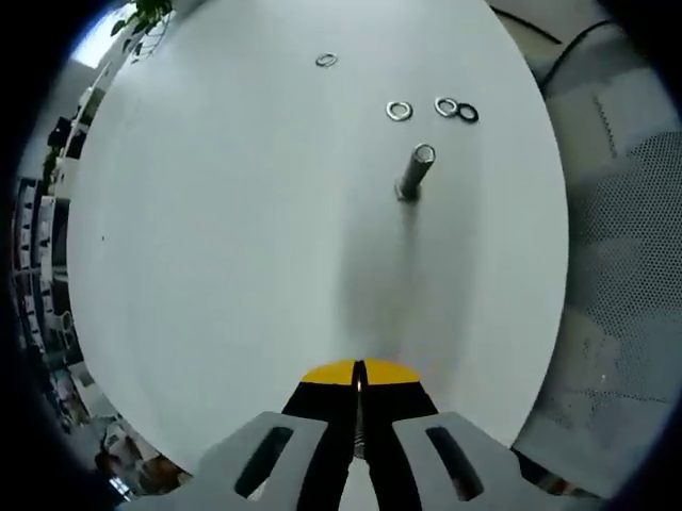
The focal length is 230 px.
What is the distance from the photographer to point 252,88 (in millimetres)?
155

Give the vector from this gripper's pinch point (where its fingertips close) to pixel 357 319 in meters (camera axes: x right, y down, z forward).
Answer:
(0.004, -0.008, 0.029)

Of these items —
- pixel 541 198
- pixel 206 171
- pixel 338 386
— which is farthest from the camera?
pixel 206 171

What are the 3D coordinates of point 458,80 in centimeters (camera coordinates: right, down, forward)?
(9.4, -16.3, 13.9)

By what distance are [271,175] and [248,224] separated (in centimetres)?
4.1

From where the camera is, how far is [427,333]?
0.492ft

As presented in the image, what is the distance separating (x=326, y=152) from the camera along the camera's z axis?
0.496 feet

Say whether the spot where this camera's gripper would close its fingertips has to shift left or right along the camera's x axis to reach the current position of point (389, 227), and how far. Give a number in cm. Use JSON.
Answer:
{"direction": "right", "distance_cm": 2.6}

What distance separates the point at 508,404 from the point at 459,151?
0.232m

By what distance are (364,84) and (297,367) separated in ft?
0.779

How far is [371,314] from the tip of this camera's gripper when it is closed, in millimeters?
34

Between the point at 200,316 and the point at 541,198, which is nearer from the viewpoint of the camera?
the point at 541,198

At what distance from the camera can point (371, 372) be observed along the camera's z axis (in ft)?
0.302

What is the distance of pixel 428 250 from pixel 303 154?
11.5cm

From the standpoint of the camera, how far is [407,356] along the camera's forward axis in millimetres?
152

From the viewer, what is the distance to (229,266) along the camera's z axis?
0.160 metres

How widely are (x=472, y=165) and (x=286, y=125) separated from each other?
0.150 m

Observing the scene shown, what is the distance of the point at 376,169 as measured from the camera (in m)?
0.149

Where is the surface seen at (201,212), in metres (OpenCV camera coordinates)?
(-0.134, -0.041, 0.161)

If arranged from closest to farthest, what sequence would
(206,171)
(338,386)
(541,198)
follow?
(338,386)
(541,198)
(206,171)

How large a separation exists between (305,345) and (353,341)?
3.6cm

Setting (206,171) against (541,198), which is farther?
(206,171)

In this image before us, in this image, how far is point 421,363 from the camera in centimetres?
15.1

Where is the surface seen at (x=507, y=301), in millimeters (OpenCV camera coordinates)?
(119, 33, 144)

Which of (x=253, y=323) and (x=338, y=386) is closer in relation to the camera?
(x=338, y=386)

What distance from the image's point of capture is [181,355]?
0.556 ft

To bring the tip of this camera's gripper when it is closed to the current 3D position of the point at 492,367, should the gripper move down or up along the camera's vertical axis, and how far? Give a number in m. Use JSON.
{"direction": "down", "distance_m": 0.040}
